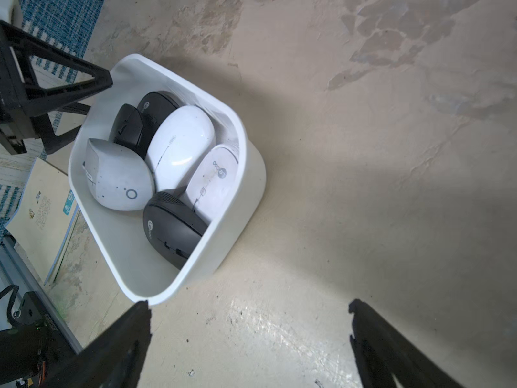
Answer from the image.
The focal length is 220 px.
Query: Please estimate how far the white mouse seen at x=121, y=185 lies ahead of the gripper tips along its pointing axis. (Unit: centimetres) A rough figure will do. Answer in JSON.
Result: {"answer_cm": 14}
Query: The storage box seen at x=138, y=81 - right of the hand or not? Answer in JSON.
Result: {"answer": false}
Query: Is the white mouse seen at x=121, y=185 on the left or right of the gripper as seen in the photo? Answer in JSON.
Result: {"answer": "left"}
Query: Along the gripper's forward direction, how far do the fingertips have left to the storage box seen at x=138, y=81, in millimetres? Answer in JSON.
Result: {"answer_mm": 231}
